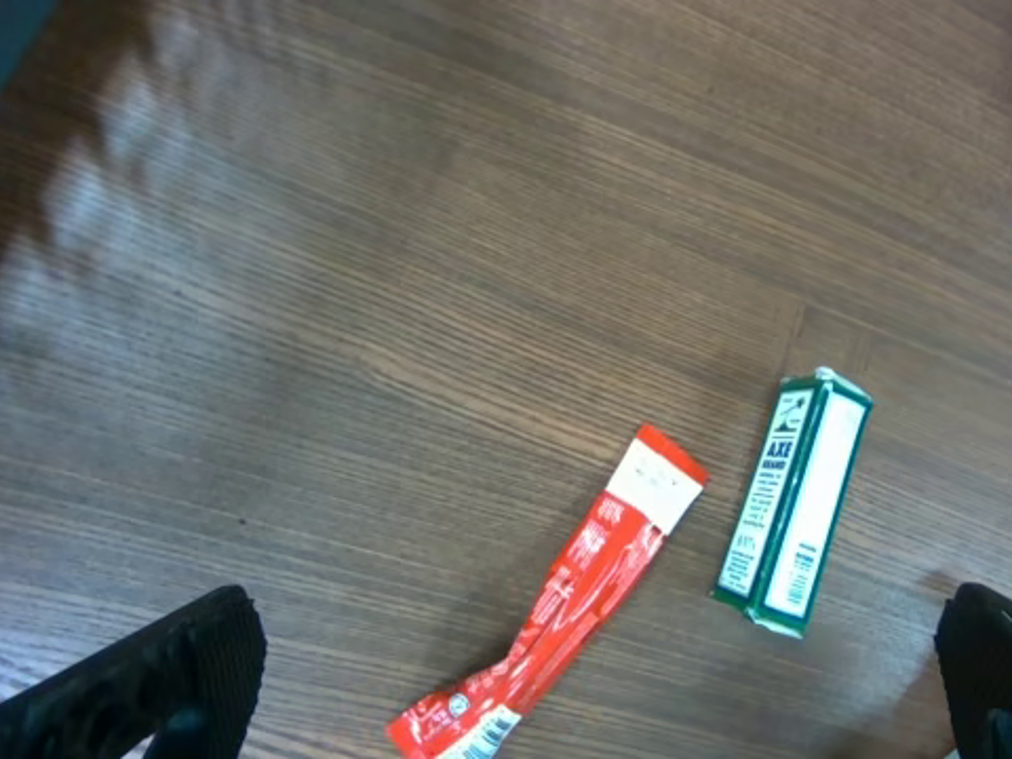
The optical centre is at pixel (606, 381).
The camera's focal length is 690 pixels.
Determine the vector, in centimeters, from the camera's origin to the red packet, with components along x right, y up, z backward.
(-5.0, -11.8, -23.8)

